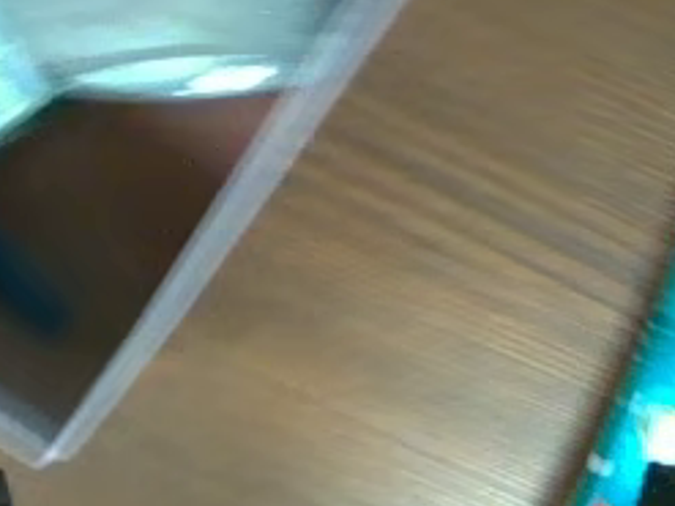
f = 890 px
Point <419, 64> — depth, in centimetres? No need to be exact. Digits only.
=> 30
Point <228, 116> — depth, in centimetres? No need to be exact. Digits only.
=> 30
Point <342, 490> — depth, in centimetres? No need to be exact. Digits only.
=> 32
